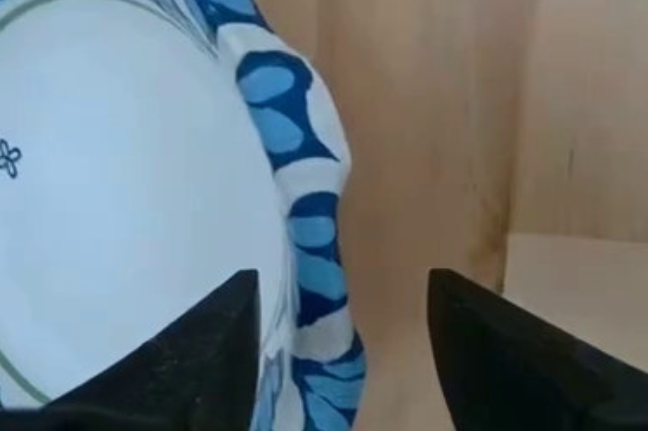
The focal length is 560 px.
### Tell me the sideways offset of the plate at column 49, row 135 relative to the end effector. Answer in centimeters. Use signs: + is right.
-8.4

### What's the approach distance from the fingertips to the plate at column 49, row 135? Answer in centimeters.
6.5

### Up or down relative to the camera picture to get the arm pointing at the plate at column 49, row 135?
up

